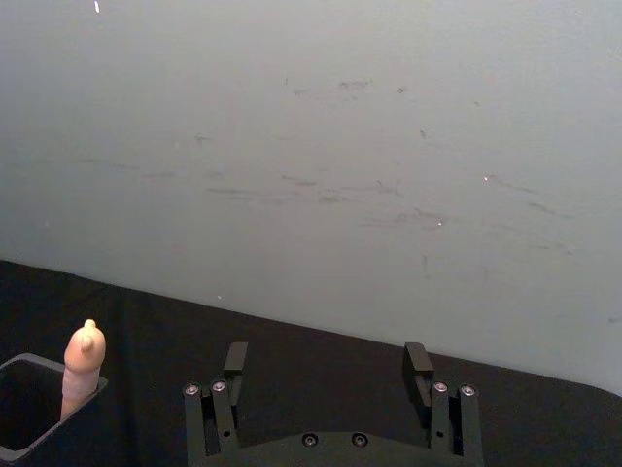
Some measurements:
Prompt: How much distance separates the camera from the spot at pixel (70,437)?
Response: 17.8 centimetres

Prompt: Find the depth of the spot at pixel (447,64).
Response: 35.3 centimetres

Prompt: I'm wondering how far the spot at pixel (70,437) is from the spot at pixel (173,238).
Response: 35.2 centimetres

Prompt: If you measured straight from the spot at pixel (105,238) to the spot at pixel (55,330) with a ruler, what would you get?
Response: 14.3 centimetres

Prompt: From the camera's point of view, is the spot at pixel (55,330) more than 20 centimetres away? (yes/no)
Response: yes

